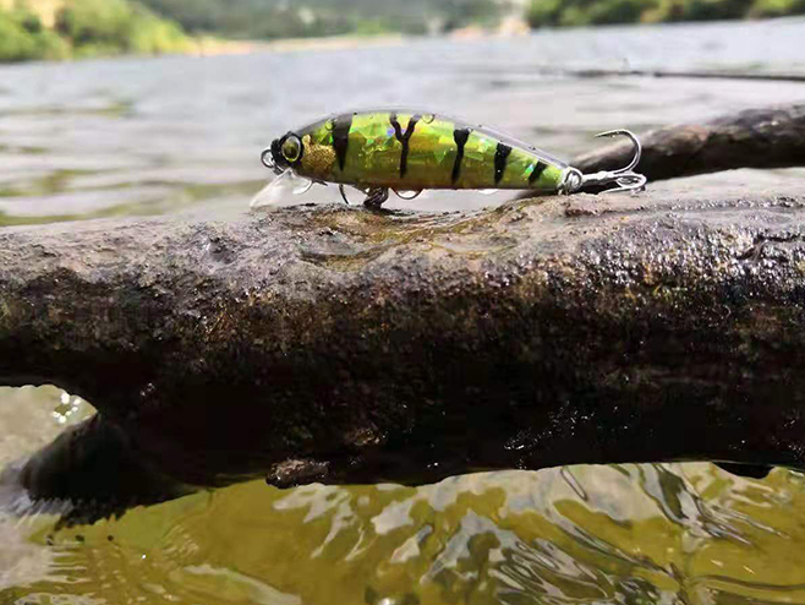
**Is the green fishing lure at pixel (426, 158)'s width under 0.03 m? Answer yes or no.**
yes

**What is the longest dimension of the green fishing lure at pixel (426, 158), in m? No need to be exact.**
around 0.08 m

**Tell me how far into the scene the green fishing lure at pixel (426, 158) sits, measured from the camera. (Unit: m) No need to be exact.**
around 0.23 m

